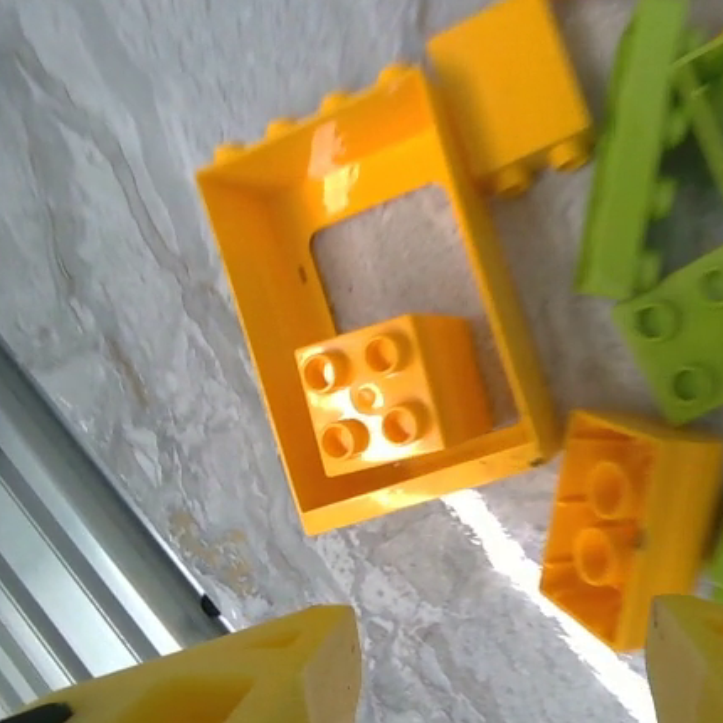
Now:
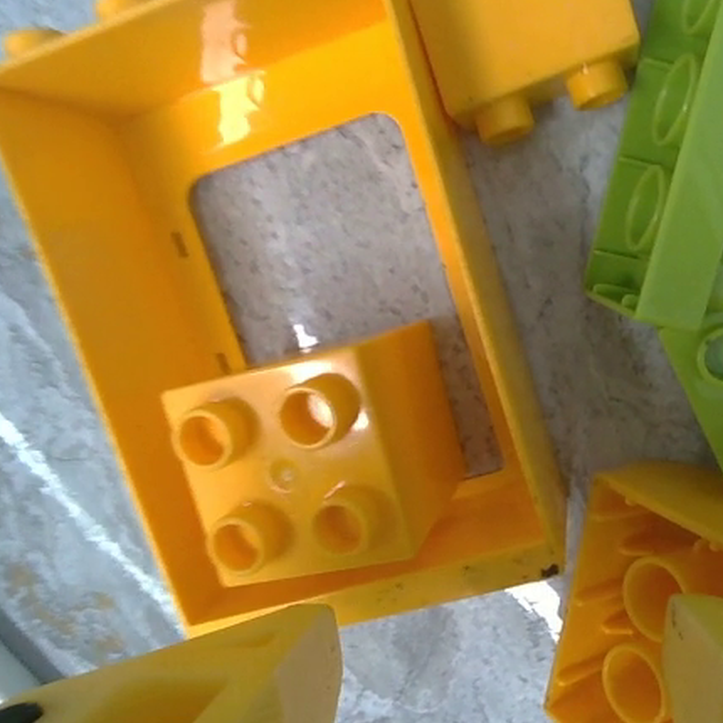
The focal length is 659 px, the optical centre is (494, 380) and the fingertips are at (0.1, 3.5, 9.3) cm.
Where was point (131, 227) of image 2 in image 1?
[273, 263]
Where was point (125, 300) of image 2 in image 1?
[268, 306]
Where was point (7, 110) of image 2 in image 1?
[212, 191]
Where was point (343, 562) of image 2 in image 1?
[401, 452]
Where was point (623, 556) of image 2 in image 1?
[592, 470]
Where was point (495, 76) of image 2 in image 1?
[502, 154]
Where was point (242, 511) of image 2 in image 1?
[340, 420]
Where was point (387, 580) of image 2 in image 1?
[430, 472]
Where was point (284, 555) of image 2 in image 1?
[365, 448]
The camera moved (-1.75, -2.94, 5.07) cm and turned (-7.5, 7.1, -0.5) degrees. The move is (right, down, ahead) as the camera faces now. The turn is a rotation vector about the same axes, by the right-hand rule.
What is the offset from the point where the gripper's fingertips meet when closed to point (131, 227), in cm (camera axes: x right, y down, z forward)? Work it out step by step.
Match in image 1: (273, 263)
Lens distortion: small
Corrected for the turn = (273, 263) rotated by (7.5, -7.1, 0.5) degrees = (170, 160)
Disparity in y = 160 - 227 = -67 px
Pixels from centre = 160 - 380 = -220 px
Depth = (focal length × move down - pixels from centre × move ahead) / disparity = (659 × (-2.94) - (-220) × 5.07) / (-67) = (-1937.46 - (-1115.4)) / (-67) = -822.06 / (-67) = 12.3 cm
Right of the camera = (x - centre x) × depth / focal length = (131 - 494) × 12.3 / 659 = -6.8 cm
Down from the camera = (y - centre y) × depth / focal length = (227 - 380) × 12.3 / 659 = -2.9 cm
From the fingertips = (right, down, depth) - fingertips = (-6.8, -2.9, 12.3) - (0.1, 3.5, 9.3) = (-6.9, -6.4, 3.0) cm
Would the fingertips close on that exact spot? no
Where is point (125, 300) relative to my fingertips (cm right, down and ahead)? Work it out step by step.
Match in image 1: (268, 306)
Lens distortion: small
Corrected for the turn = (268, 306) rotated by (7.5, -7.1, 0.5) degrees = (166, 208)
Disparity in y = 208 - 300 = -92 px
Pixels from centre = 208 - 380 = -172 px
Depth = (focal length × move down - pixels from centre × move ahead) / disparity = (659 × (-2.94) - (-172) × 5.07) / (-92) = (-1937.46 - (-872.04)) / (-92) = -1065.42 / (-92) = 11.6 cm
Right of the camera = (x - centre x) × depth / focal length = (125 - 494) × 11.6 / 659 = -6.5 cm
Down from the camera = (y - centre y) × depth / focal length = (300 - 380) × 11.6 / 659 = -1.4 cm
From the fingertips = (right, down, depth) - fingertips = (-6.5, -1.4, 11.6) - (0.1, 3.5, 9.3) = (-6.6, -4.9, 2.3) cm
Would the fingertips close on that exact spot? no
